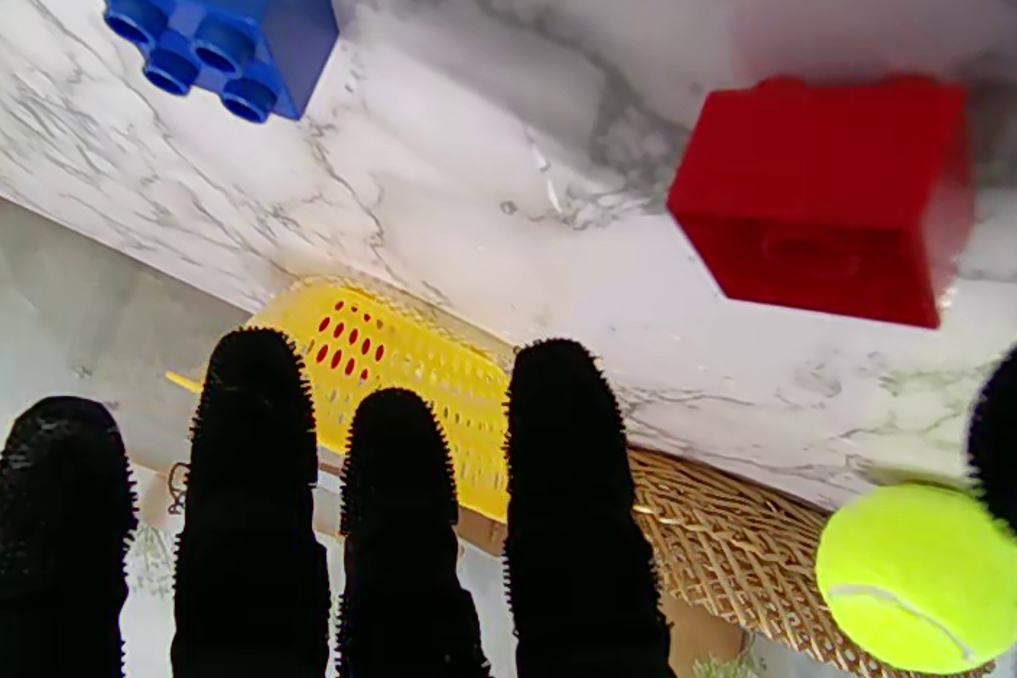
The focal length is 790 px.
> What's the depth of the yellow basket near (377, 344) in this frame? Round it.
The depth is 34 cm.
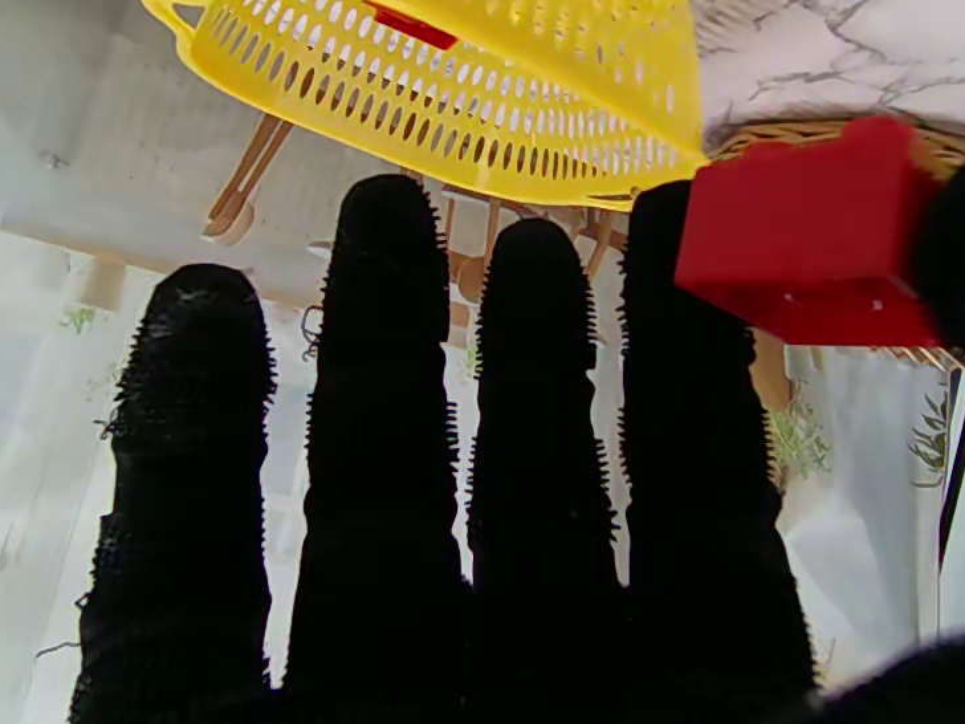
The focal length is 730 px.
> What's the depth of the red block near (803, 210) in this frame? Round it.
The depth is 8 cm.
